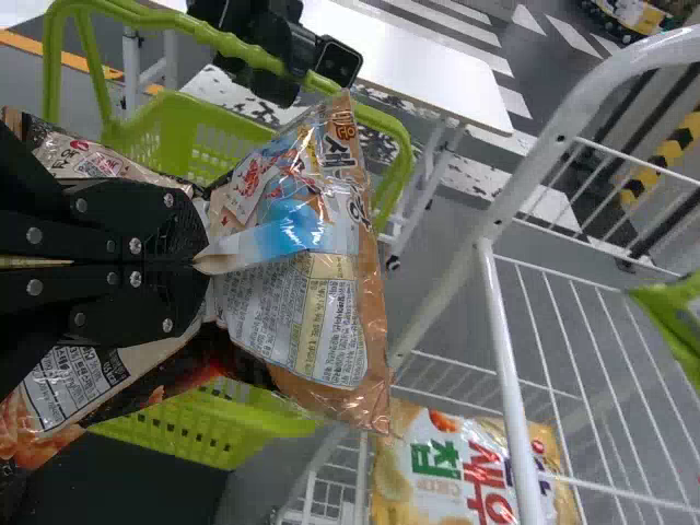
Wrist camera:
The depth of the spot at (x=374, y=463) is 43.4 cm.
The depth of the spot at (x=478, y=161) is 257.7 cm.
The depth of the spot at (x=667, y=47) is 23.9 cm.
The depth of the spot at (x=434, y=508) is 39.9 cm.
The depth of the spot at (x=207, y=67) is 239.6 cm.
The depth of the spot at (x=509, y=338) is 27.7 cm.
